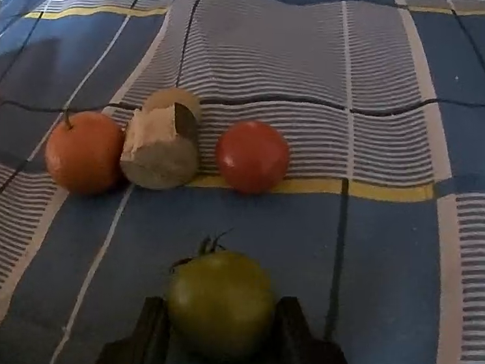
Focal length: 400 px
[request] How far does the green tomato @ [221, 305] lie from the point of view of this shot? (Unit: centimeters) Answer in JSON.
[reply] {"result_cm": 10.7}
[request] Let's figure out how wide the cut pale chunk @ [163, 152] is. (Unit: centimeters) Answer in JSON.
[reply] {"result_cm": 3.1}
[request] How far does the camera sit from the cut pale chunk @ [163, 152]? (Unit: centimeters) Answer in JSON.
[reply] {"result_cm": 15.7}
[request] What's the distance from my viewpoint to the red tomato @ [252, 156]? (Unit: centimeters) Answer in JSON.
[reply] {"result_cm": 15.0}
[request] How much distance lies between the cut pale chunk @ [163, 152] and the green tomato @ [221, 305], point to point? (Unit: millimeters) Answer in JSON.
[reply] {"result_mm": 73}
